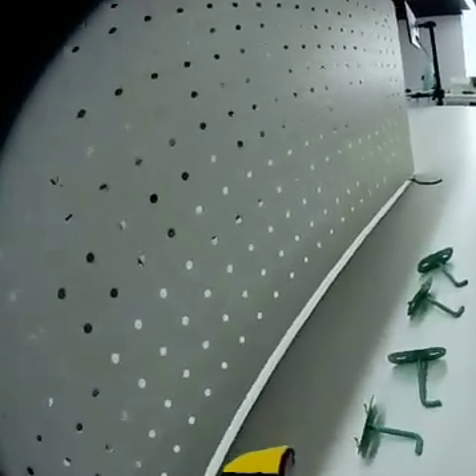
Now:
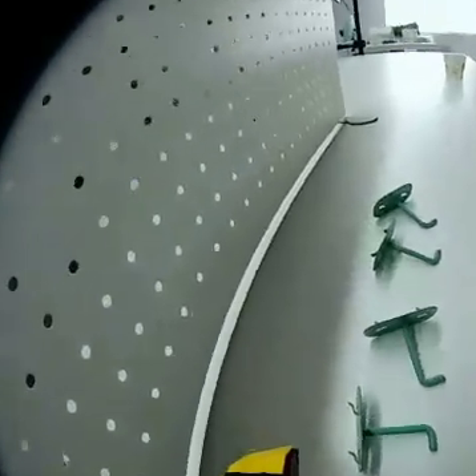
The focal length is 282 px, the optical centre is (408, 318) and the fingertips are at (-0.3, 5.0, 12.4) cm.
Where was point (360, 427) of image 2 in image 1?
[366, 422]
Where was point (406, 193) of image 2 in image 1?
[447, 255]
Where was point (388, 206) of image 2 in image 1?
[431, 265]
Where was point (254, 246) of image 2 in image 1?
[308, 296]
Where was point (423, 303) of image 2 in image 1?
[440, 346]
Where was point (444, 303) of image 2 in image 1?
[455, 346]
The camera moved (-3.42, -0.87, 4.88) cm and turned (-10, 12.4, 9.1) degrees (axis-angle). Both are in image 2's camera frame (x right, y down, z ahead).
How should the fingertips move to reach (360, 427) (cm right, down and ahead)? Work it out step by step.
Same point in image 1: (366, 422)
Lens distortion: small
With the camera's turn undone = (366, 422) rotated by (10, -12.4, -9.1) degrees = (318, 383)
Shift in y = 383 - 427 = -44 px
Pixels from centre = 383 - 318 = 65 px
Depth = (focal length × move down - pixels from centre × move ahead) / shift = (282 × (-0.87) - 65 × 4.88) / (-44) = (-245.34 - 317.2) / (-44) = -562.54 / (-44) = 12.8 cm
Right of the camera ≈ -2.3 cm
Down from the camera ≈ 5.2 cm
From the fingertips = (right, down, depth) - fingertips = (-2.3, 5.2, 12.8) - (-0.3, 5.0, 12.4) = (-2.0, 0.2, 0.4) cm
Between the fingers? maybe
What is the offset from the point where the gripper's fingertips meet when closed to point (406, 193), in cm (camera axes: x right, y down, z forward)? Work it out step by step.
Same point in image 1: (447, 255)
Lens distortion: small
With the camera's turn undone = (447, 255) rotated by (10, -12.4, -9.1) degrees = (371, 200)
Shift in x = 371 - 406 = -35 px
Pixels from centre = 371 - 408 = -37 px
Depth = (focal length × move right - pixels from centre × move ahead) / shift = (282 × (-3.42) - (-37) × 4.88) / (-35) = (-964.44 - (-180.56)) / (-35) = -783.88 / (-35) = 22.4 cm
Right of the camera ≈ -0.2 cm
Down from the camera ≈ -10.7 cm
From the fingertips = (right, down, depth) - fingertips = (-0.2, -10.7, 22.4) - (-0.3, 5.0, 12.4) = (0.1, -15.7, 10.0) cm
Between the fingers? no
